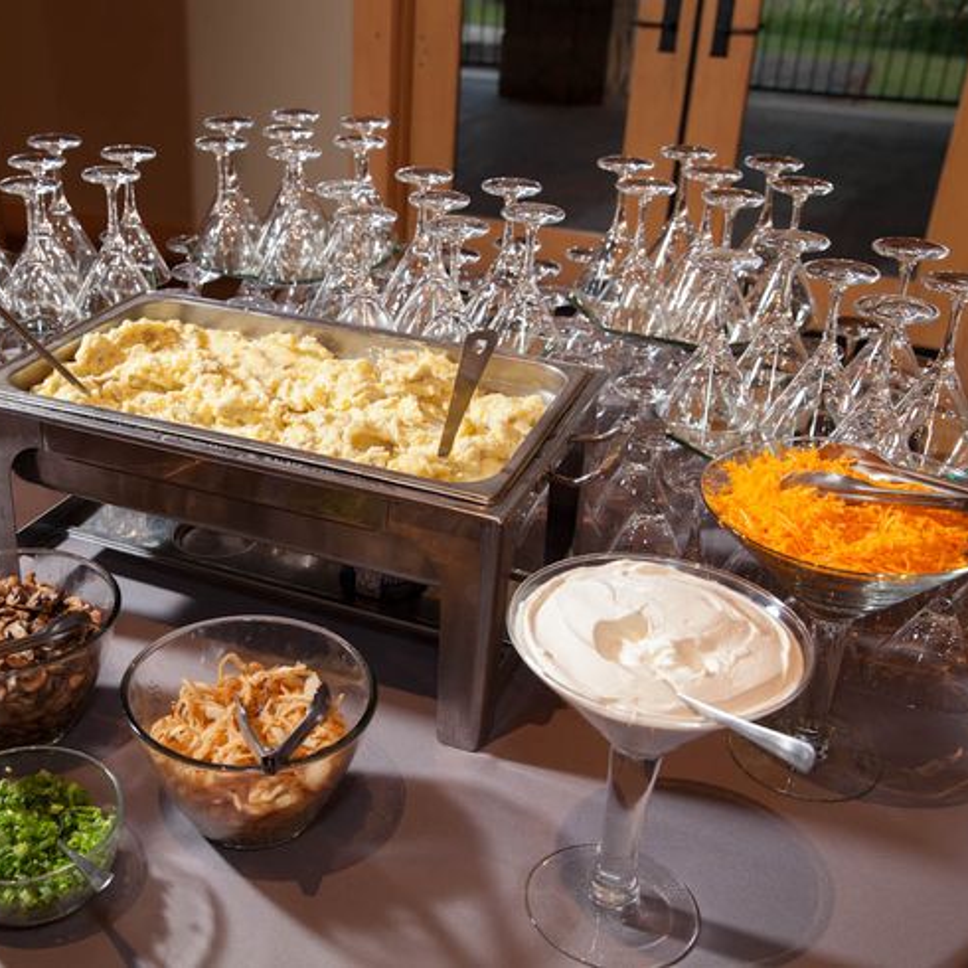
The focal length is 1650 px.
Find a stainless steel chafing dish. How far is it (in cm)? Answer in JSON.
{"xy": [297, 484], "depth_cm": 130.8}
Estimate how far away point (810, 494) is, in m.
1.28
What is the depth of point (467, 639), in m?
1.27
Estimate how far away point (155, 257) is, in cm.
193.3
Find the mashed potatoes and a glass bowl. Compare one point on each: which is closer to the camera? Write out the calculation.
Mashed potatoes: pixel (299, 396), depth ~ 147.2 cm
Glass bowl: pixel (832, 579), depth ~ 120.2 cm
Compare the depths: 120.2 < 147.2
Closer: glass bowl
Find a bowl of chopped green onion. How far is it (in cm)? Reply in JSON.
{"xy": [24, 832], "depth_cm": 116.8}
